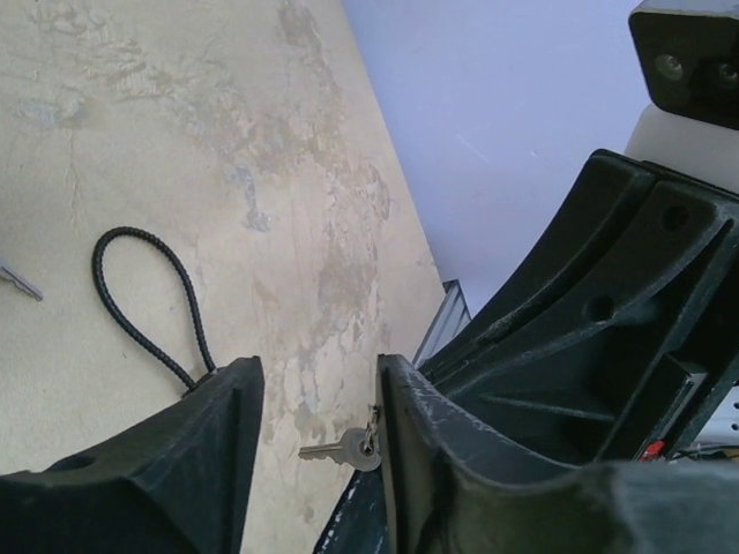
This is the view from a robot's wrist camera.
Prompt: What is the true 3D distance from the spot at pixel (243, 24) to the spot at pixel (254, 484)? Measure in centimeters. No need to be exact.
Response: About 39 centimeters.

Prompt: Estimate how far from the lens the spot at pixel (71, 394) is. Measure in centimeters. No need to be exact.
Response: The spot at pixel (71, 394) sits about 25 centimeters away.

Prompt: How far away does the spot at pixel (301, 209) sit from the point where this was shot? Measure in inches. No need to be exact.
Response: Roughly 18 inches from the viewpoint.

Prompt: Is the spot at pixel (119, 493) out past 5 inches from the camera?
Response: No

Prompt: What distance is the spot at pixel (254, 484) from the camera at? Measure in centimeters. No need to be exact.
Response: Maybe 35 centimeters.

